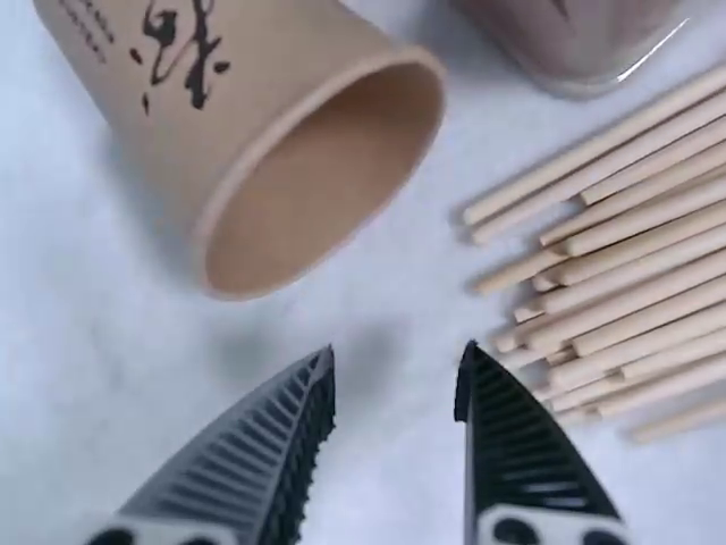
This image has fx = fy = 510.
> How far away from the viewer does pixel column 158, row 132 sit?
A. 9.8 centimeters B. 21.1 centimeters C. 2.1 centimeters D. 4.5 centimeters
A.
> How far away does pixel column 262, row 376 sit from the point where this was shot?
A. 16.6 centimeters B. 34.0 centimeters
A.
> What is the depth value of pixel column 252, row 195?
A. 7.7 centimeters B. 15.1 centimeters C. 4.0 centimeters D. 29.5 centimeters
B.
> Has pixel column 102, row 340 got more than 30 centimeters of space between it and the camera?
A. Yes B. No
B.
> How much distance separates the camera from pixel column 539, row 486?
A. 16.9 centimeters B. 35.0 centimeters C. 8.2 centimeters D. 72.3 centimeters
C.
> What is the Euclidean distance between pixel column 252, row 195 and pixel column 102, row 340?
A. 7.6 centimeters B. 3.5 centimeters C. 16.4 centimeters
A.
